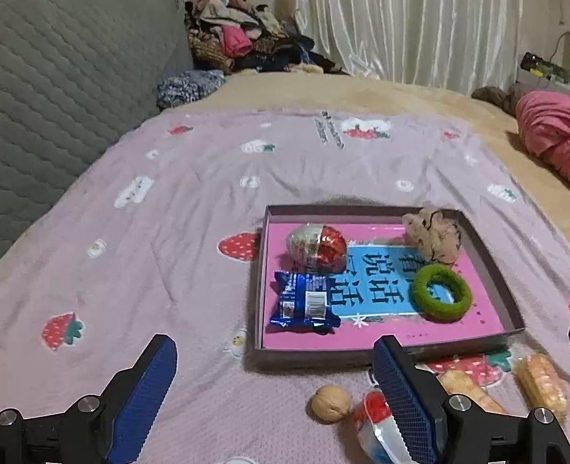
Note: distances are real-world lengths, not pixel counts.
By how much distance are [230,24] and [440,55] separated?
1.801 m

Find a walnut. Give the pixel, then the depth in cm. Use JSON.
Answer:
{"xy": [329, 403], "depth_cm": 23.6}

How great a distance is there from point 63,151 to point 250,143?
45.7 cm

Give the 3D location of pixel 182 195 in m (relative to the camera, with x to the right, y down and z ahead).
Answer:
(-0.173, -0.064, 0.510)

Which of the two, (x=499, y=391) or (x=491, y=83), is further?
(x=491, y=83)

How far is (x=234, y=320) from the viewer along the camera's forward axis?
32.3cm

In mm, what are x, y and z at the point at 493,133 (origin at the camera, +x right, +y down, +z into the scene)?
(731, -359, 889)

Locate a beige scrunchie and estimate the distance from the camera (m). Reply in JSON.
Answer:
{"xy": [433, 233], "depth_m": 0.374}

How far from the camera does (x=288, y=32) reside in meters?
2.009

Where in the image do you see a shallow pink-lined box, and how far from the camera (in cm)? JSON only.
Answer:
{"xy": [501, 288], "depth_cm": 32.7}

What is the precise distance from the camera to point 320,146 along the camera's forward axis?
0.658 meters

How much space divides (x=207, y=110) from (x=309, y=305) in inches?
32.30

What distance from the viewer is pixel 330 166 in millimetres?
583

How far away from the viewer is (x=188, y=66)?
55.62 inches

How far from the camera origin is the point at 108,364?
263 millimetres

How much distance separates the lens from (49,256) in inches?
14.94

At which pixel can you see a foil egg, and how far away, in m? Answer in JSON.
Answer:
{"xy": [316, 245], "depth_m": 0.359}

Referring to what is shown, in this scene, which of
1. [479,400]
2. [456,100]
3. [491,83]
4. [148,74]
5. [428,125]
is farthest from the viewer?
[491,83]

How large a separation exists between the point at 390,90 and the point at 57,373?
142.7cm

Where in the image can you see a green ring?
(441,292)

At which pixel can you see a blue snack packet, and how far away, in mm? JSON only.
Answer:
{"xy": [303, 304], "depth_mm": 313}

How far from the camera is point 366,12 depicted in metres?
1.945

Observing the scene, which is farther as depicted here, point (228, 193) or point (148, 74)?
point (148, 74)
